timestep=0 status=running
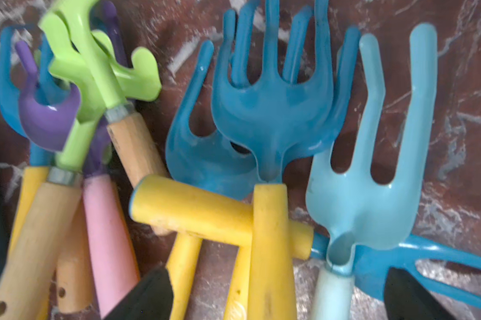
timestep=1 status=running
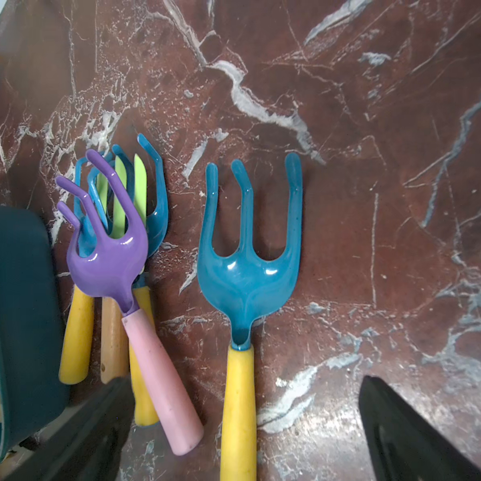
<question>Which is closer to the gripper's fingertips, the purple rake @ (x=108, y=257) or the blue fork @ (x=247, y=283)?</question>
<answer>the blue fork</answer>
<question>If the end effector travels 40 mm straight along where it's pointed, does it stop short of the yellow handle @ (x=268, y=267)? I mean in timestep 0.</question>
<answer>no</answer>
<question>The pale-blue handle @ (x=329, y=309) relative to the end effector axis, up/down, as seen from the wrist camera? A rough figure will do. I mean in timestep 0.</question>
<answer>down: 51 mm</answer>
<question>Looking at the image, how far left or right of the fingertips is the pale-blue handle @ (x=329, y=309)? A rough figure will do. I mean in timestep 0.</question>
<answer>right: 25 mm</answer>
